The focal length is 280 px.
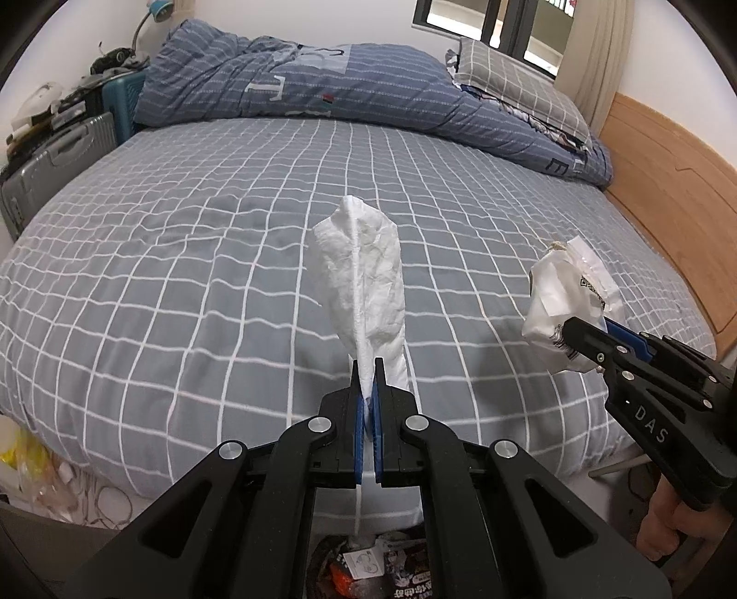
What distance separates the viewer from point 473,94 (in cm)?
75.7

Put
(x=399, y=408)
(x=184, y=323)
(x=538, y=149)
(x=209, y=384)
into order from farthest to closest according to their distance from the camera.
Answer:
(x=538, y=149)
(x=184, y=323)
(x=209, y=384)
(x=399, y=408)

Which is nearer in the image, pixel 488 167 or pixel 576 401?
pixel 576 401

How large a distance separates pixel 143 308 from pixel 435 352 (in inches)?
10.90

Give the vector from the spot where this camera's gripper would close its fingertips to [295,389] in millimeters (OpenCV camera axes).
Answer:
(-51, 27, 63)

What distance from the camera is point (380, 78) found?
0.669 m

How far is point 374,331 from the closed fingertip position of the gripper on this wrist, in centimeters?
2.8

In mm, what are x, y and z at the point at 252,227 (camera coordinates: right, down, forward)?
(-139, -92, 319)

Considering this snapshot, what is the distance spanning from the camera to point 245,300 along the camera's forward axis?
238 millimetres

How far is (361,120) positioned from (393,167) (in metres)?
0.411

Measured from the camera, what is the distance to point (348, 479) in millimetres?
64

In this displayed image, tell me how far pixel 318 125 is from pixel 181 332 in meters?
0.765

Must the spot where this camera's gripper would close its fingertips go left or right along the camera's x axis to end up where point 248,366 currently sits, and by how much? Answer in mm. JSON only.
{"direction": "left", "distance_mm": 88}

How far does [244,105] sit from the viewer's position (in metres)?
0.689

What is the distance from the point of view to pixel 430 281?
1.014 feet

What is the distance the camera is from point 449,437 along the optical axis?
0.231ft

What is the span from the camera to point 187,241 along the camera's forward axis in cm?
28.2

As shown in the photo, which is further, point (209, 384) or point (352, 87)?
point (352, 87)

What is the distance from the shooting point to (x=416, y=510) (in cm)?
17.1

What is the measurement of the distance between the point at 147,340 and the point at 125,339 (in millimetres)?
25

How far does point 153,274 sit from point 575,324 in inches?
14.39

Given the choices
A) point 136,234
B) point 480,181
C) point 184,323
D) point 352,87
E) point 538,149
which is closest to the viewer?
point 184,323

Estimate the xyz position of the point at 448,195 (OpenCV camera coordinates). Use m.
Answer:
(0.153, -0.199, 0.484)

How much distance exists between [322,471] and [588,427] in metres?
0.300

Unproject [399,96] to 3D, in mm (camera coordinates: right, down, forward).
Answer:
(103, -636, 704)

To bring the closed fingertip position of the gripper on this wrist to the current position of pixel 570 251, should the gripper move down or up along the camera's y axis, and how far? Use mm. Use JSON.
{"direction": "up", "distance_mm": 77}

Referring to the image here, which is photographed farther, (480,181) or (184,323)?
(480,181)
